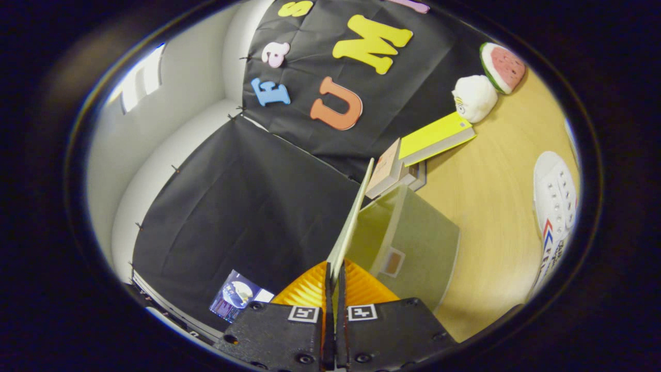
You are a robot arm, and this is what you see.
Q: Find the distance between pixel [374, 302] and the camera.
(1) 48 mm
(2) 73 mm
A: 2
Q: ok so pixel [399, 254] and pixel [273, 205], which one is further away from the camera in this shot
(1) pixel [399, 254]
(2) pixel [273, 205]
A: 2
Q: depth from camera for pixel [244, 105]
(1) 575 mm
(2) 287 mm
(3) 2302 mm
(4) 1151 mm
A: 4
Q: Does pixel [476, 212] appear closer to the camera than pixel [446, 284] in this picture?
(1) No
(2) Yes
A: 1
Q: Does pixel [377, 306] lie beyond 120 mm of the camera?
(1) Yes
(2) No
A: 2
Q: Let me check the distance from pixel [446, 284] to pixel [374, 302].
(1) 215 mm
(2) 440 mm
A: 1
